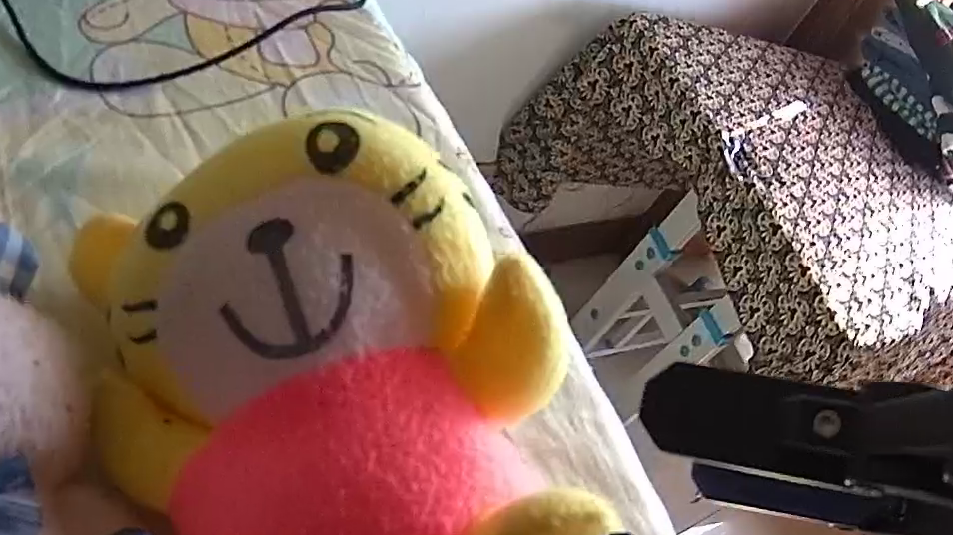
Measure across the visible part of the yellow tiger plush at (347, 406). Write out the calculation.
Physical size ≈ 13.0 cm
Edge pixels: (106, 468), (565, 351)
Size in the image = √((565 - 106)² + (468 - 351)²) = 474 px
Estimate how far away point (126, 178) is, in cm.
27.9
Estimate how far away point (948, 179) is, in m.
0.865
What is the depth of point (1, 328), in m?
0.168
